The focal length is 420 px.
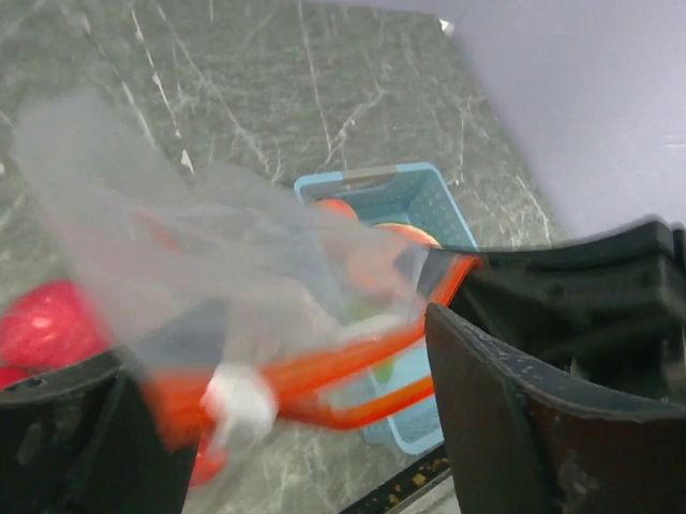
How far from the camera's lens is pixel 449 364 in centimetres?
12.0

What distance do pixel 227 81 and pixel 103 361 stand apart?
554 millimetres

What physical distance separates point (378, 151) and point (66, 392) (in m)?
0.60

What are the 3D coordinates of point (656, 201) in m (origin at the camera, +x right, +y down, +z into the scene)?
(0.505, -0.093, 0.666)

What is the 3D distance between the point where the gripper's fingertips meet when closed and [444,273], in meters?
0.08

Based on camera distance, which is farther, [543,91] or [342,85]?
[543,91]

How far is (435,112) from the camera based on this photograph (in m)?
0.73

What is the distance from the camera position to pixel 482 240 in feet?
2.14

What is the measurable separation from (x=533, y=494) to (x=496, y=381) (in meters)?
0.02

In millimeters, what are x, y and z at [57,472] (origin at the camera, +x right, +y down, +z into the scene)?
(-45, 34, 66)

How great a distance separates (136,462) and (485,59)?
0.96 m

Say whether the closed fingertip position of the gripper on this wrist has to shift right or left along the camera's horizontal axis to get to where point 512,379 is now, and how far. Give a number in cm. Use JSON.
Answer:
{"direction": "right", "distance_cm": 3.2}

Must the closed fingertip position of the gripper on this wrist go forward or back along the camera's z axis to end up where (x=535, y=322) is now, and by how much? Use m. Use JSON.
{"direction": "forward", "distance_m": 0.046}

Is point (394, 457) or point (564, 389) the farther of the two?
point (394, 457)

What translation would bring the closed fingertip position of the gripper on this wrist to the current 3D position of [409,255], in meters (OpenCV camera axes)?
(0.035, -0.021, 0.074)

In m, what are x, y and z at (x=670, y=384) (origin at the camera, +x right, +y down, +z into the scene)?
(0.127, 0.048, 0.160)

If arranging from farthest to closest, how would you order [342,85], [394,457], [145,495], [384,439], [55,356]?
[342,85], [394,457], [384,439], [55,356], [145,495]

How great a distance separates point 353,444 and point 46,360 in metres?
0.29

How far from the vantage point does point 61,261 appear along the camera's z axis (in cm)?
39.3

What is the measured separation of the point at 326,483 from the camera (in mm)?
413

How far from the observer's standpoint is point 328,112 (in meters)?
0.62

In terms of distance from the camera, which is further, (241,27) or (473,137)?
(473,137)

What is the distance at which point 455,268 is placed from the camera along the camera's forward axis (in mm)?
208

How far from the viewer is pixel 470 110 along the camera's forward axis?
2.569ft

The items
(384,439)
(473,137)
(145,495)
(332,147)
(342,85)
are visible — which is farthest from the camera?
(473,137)

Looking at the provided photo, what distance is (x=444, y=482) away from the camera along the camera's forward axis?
466 mm

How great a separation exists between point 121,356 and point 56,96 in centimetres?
49.3
